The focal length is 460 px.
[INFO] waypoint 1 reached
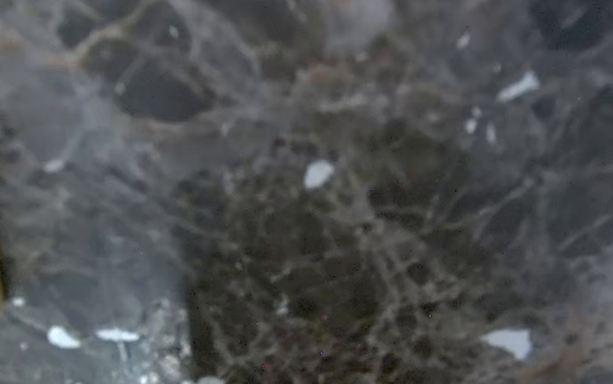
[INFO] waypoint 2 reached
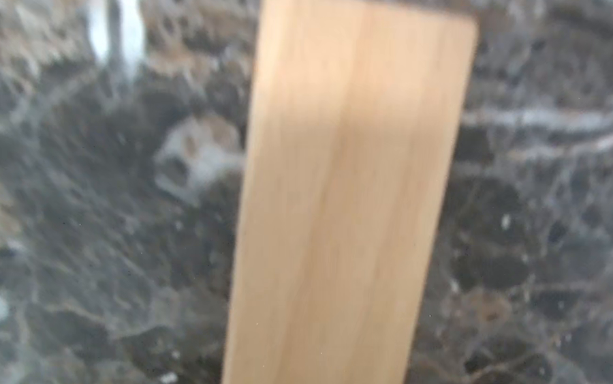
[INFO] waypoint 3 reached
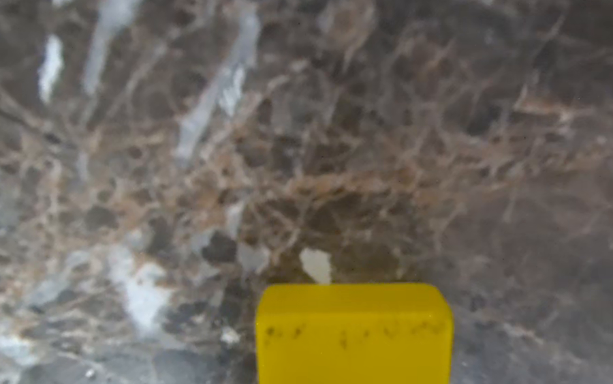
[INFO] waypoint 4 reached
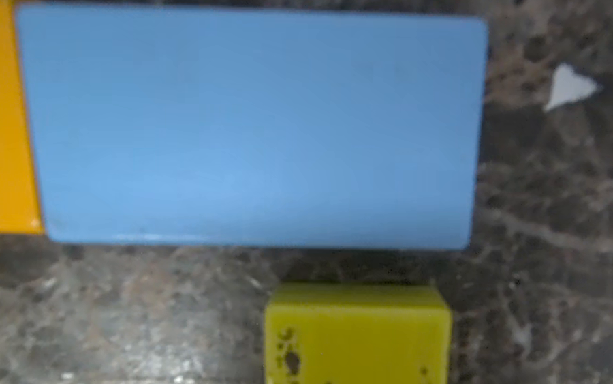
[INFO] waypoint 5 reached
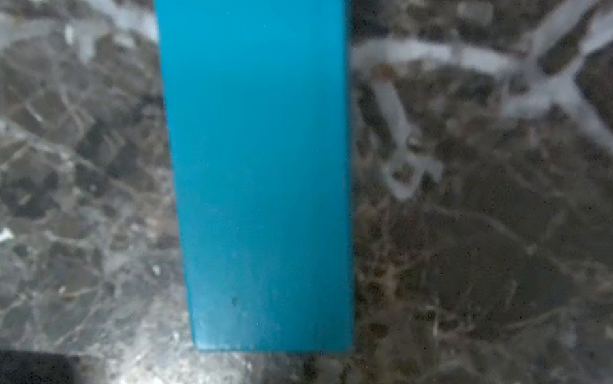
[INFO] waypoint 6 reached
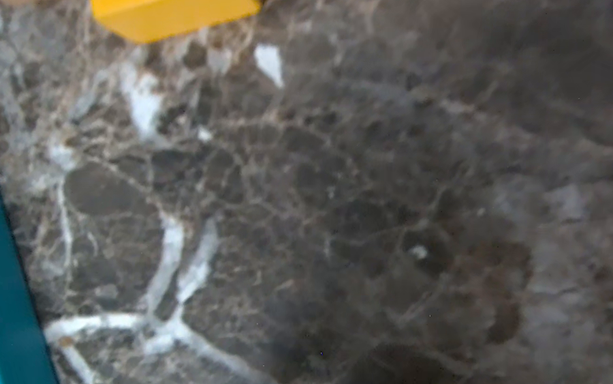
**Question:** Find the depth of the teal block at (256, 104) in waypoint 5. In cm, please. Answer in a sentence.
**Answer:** The range from the camera to the teal block at (256, 104) in waypoint 5 is 7.6 cm.

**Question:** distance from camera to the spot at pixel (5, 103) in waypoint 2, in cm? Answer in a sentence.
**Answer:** The depth at the spot at pixel (5, 103) in waypoint 2 is 8.8 cm.

